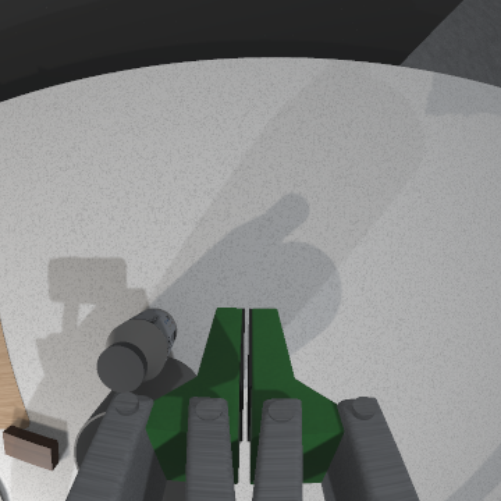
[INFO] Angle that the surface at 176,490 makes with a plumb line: 0 degrees
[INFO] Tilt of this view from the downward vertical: 9 degrees
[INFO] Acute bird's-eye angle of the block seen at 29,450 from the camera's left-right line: 8 degrees
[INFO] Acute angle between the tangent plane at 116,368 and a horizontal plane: 0 degrees
